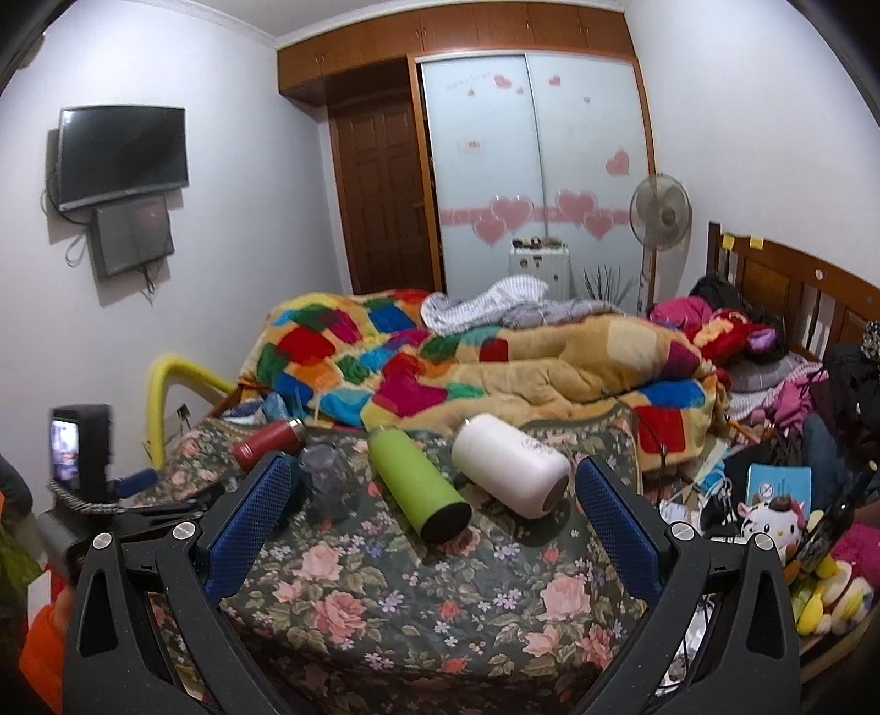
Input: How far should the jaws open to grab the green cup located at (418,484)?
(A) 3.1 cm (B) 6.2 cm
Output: B
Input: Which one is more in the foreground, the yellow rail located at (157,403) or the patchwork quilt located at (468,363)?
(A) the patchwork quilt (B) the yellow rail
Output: A
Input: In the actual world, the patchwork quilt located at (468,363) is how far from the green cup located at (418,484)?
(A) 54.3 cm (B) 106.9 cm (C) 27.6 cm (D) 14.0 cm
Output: A
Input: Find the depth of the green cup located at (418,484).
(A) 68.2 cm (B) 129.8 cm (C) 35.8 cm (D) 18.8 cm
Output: C
